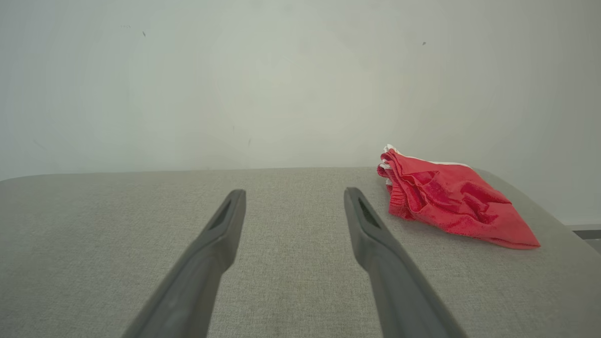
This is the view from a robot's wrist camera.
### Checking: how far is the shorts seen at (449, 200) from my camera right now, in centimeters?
26.6 cm

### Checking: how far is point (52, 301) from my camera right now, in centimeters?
21.9 cm

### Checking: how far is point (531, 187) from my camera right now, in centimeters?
60.8 cm

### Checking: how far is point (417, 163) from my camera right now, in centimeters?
35.1 cm

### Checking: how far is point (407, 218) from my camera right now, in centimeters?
29.8 cm

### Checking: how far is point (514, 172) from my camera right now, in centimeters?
59.5 cm

